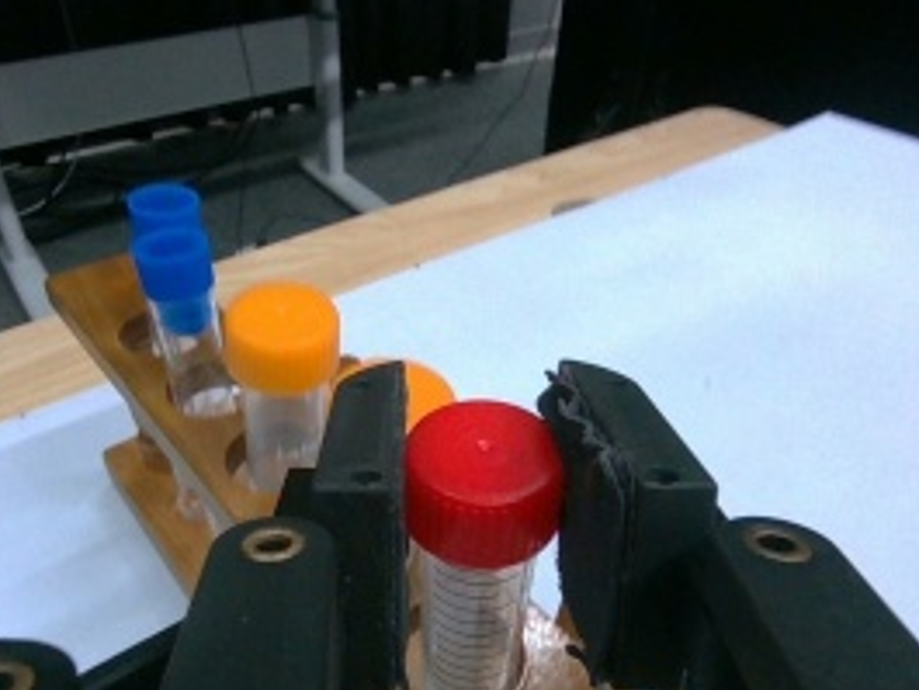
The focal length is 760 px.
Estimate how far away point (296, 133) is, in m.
2.106
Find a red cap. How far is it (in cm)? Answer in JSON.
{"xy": [483, 462], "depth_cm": 8.3}
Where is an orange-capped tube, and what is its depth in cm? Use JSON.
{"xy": [279, 313], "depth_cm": 13.7}
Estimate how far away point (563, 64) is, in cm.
144.9
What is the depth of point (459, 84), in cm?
248.0
